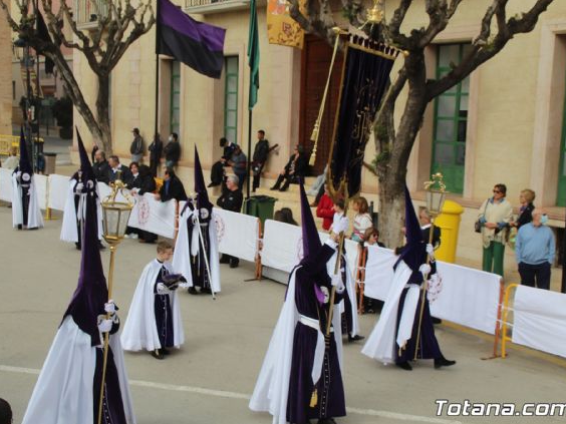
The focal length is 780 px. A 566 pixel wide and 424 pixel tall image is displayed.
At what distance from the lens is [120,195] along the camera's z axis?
17.3 m

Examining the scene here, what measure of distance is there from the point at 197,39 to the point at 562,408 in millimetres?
12187

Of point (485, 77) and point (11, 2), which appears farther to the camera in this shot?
point (11, 2)

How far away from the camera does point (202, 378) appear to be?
8774mm

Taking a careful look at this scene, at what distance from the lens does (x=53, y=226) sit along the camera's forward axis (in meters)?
18.9

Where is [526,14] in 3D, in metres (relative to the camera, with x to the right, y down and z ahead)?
(3.56, -2.90, 11.55)

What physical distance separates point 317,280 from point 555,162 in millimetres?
9207

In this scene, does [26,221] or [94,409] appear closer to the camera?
[94,409]

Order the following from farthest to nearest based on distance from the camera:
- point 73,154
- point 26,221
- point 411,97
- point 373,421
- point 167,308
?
point 73,154 > point 26,221 > point 411,97 > point 167,308 > point 373,421

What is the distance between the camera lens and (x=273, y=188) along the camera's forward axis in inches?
799

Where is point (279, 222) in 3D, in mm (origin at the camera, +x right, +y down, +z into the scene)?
(-61, 174, 13579)

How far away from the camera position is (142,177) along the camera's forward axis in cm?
1754

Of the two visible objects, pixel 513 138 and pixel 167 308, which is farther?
pixel 513 138

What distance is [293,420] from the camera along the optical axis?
720 centimetres

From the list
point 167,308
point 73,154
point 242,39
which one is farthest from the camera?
point 73,154

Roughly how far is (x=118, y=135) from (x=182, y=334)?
62.9 ft

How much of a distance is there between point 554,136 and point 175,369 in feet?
30.1

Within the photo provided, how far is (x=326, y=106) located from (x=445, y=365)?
11.6 metres

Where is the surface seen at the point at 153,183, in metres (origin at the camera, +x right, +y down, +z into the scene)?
(-2.92, -0.63, 17.54)

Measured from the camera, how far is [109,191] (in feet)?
59.5

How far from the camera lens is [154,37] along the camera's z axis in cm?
2512

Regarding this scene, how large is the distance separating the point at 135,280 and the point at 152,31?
544 inches

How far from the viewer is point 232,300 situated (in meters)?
12.5
